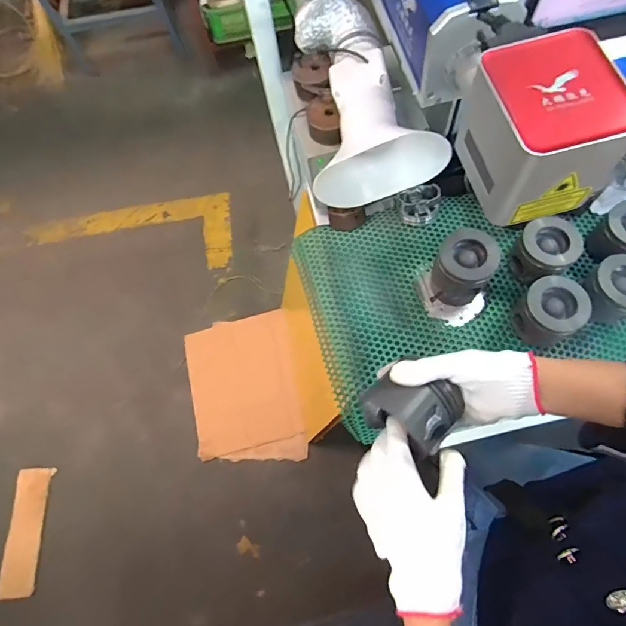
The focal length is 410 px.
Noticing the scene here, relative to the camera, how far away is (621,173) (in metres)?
0.719

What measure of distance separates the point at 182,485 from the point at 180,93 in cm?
194.8

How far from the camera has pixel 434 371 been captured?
1.348 ft

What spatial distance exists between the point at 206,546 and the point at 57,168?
1.770 meters

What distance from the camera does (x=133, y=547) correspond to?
136.2 cm

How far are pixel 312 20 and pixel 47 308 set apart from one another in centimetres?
156.0

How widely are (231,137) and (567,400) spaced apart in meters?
1.831

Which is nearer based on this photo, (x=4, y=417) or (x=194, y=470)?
(x=194, y=470)

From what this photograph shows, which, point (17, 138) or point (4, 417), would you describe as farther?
point (17, 138)

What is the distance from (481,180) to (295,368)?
1.144m

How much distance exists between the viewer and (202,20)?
1845 mm

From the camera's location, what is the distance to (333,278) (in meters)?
0.736

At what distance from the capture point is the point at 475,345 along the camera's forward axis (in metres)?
0.665

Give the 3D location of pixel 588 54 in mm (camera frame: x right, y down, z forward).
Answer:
(229, -213, 338)

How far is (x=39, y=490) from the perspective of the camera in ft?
4.583

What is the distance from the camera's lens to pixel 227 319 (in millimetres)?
1606

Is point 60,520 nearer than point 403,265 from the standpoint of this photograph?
No

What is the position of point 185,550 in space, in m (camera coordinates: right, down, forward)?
(-0.410, 0.773, 1.330)

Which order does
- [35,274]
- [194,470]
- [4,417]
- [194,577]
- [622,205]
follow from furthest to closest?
[35,274], [4,417], [194,470], [194,577], [622,205]

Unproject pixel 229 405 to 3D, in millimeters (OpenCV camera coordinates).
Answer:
(-294, 331, 1460)

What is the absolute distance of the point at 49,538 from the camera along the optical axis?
4.546 ft

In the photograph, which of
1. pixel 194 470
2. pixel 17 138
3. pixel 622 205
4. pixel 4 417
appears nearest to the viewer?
pixel 622 205

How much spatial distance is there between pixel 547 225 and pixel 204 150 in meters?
1.668
